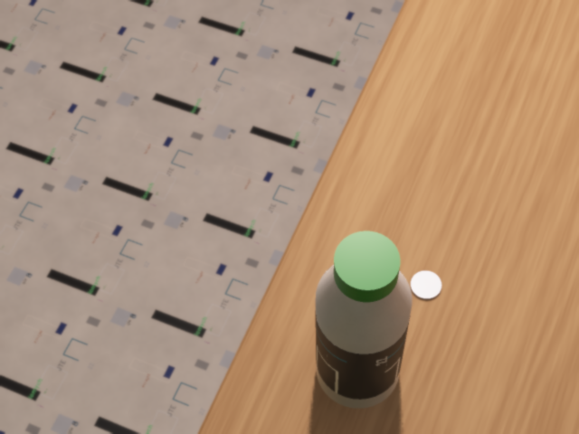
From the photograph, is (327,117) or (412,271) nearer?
(412,271)

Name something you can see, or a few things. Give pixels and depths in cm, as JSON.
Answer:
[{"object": "coin", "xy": [425, 285], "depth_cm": 60.4}]

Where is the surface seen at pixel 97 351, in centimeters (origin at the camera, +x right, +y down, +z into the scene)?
(-25.0, 17.4, 133.8)

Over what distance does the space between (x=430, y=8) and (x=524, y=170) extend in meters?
0.141

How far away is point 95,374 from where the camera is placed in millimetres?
1322

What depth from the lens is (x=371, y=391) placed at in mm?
549

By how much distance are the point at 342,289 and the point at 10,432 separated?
0.930 meters

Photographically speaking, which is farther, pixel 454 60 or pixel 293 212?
pixel 293 212

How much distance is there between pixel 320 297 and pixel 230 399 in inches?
4.44

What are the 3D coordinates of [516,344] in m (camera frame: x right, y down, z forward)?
(0.129, 0.073, 0.587)

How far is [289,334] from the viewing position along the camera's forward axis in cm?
59.3

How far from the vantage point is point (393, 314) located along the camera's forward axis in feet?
1.588

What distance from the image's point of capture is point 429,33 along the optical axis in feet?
2.295

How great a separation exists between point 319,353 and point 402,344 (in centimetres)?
4.6

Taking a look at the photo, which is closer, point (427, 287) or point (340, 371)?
point (340, 371)

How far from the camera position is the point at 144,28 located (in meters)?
1.602

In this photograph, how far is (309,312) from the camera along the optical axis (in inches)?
23.62

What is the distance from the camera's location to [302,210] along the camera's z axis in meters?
1.434
